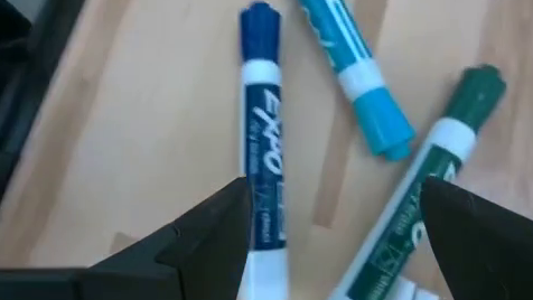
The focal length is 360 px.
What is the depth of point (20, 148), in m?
0.162
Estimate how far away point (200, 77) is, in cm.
16.4
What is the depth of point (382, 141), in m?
0.139
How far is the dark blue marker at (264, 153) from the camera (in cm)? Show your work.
Real size ≈ 1.6 cm
Edges: (242, 153), (282, 153)
Apparent size = 282 - 242 = 40 px
Distance = focal length · real size / apparent size = 360 · 1.6 / 40 = 14.4 cm
